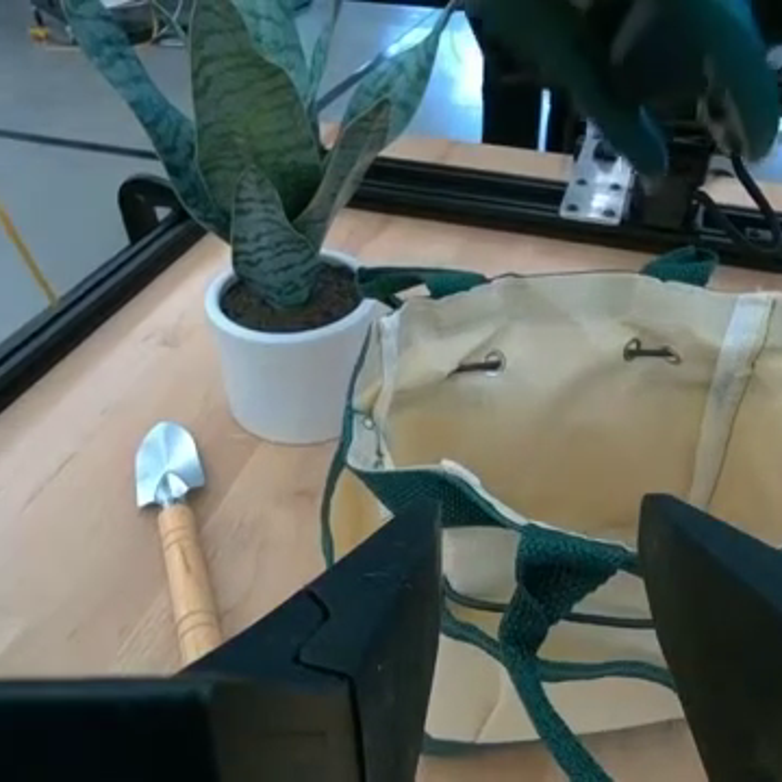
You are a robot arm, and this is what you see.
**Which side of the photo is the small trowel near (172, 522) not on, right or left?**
right

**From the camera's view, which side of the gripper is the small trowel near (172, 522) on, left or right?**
left

